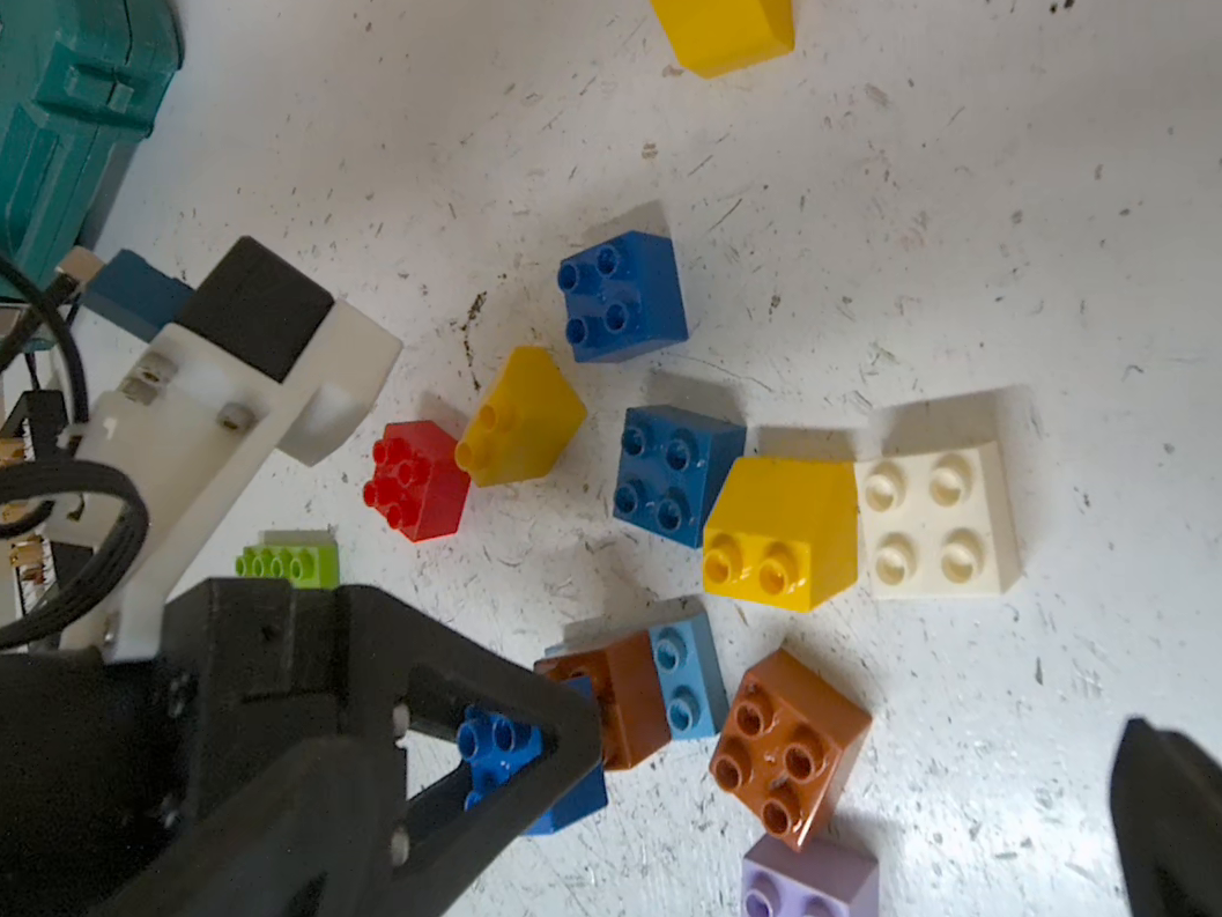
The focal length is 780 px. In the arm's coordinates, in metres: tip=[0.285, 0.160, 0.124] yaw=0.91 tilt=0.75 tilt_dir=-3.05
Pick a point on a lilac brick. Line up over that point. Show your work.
Lilac brick: pixel (804, 895)
Spot straight below the gripper: (963, 605)
Error right in the image ≈ -0.042 m
Error up in the image ≈ -0.075 m
Image right, in the arm's axes = (cos(yaw), sin(yaw)) = (cos(0.91), sin(0.91)) = (0.614, 0.790)
Image up, in the arm's axes = (-sin(yaw), cos(yaw)) = (-0.790, 0.614)
Move = error right × image right + error up × image up = -0.042 × (0.614, 0.790) + (-0.075) × (-0.790, 0.614) = (0.033, -0.079) m
New position = tip + move = (0.285, 0.160) + (0.033, -0.079) = (0.318, 0.081) m
Distance to move = √(0.033² + (-0.079)²) = 0.086 m
Lined up before the move (within 0.02 m)? 0.086 ≥ 0.02, so no
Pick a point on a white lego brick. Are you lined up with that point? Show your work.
White lego brick: pixel (934, 500)
Spot straight below the gripper: (963, 605)
Error right in the image ≈ -0.006 m
Error up in the image ≈ 0.024 m
Image right, in the arm's axes = (cos(yaw), sin(yaw)) = (cos(0.91), sin(0.91)) = (0.614, 0.790)
Image up, in the arm's axes = (-sin(yaw), cos(yaw)) = (-0.790, 0.614)
Move = error right × image right + error up × image up = -0.006 × (0.614, 0.790) + 0.024 × (-0.790, 0.614) = (-0.023, 0.010) m
New position = tip + move = (0.285, 0.160) + (-0.023, 0.010) = (0.262, 0.170) m
Distance to move = √((-0.023)² + 0.010²) = 0.025 m
Lined up (within 0.02 m)? 0.025 ≥ 0.02, so no
